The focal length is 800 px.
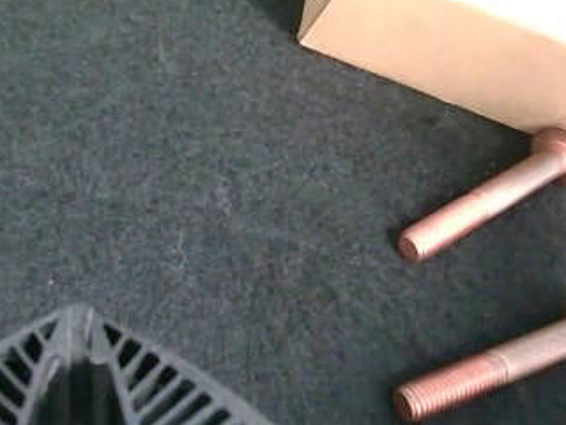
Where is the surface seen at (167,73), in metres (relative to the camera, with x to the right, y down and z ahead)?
(-0.033, -0.040, 0.227)

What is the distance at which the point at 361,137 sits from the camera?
23.9 cm

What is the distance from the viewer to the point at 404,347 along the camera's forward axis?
21.3 cm

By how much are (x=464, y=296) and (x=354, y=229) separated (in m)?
0.04

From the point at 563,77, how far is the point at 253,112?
88 millimetres

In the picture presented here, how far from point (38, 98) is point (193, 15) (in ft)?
0.19

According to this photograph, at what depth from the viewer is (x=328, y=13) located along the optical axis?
23.2cm

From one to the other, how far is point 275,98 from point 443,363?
87mm

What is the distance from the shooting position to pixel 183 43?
9.22 inches

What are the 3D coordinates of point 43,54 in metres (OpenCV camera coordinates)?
(-0.067, -0.044, 0.217)

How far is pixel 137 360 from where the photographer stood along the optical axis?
0.11 metres

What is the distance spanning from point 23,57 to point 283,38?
8.0 centimetres

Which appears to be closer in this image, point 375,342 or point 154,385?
point 154,385

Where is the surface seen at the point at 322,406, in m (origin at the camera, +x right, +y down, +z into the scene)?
(0.010, 0.047, 0.199)

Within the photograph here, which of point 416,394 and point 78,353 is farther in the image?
point 416,394

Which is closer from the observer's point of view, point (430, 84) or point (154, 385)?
point (154, 385)

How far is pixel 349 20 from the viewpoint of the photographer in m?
0.23

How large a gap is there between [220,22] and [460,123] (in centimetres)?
8.0

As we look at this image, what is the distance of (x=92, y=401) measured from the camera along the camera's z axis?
0.12 meters

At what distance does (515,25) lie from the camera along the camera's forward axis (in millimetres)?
230

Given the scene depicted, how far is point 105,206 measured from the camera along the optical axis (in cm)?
20.1
